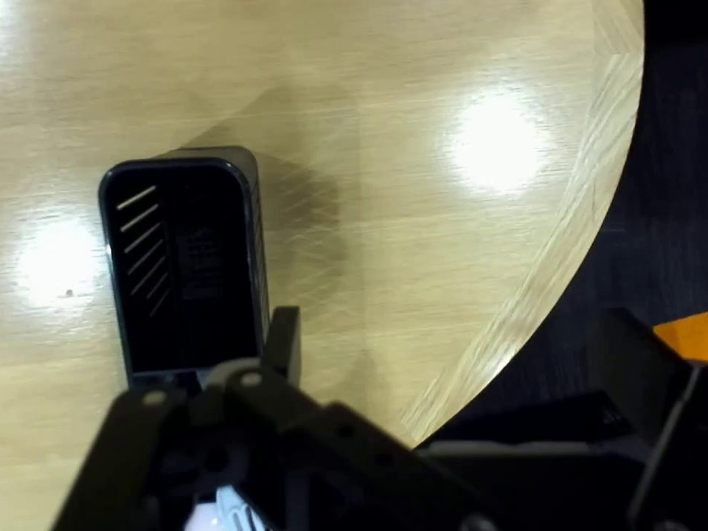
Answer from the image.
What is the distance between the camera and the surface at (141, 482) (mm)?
85
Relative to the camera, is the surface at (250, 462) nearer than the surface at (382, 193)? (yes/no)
yes
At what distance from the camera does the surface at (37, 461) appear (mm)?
376
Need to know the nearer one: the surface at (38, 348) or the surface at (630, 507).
surface at (630, 507)
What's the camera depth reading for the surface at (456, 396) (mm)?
395
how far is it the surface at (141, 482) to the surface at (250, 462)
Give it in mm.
34
